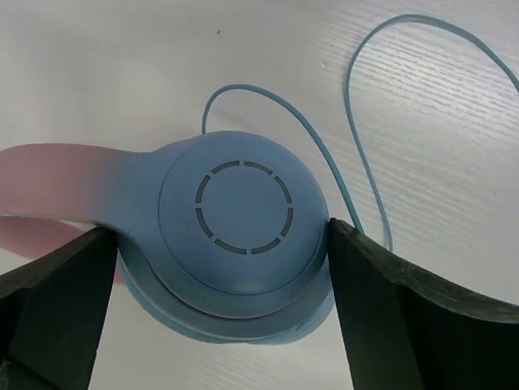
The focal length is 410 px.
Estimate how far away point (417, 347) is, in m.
0.073
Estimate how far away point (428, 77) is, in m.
0.250
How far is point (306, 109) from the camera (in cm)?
26.6
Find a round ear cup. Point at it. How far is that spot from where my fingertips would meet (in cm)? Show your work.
Where the fingertips would meet: pixel (223, 230), depth ≈ 14.9 cm
Round ear cup: pixel (229, 268), depth ≈ 12.8 cm
Ahead = object depth − fingertip depth = 12.8 − 14.9 = -2.1 cm
Right of the fingertips ≈ 0.3 cm
Down from the fingertips ≈ 0.9 cm
Distance = √(ahead² + right² + down²) = √((-2.1)² + 0.3² + 0.9²) = 2.3 cm
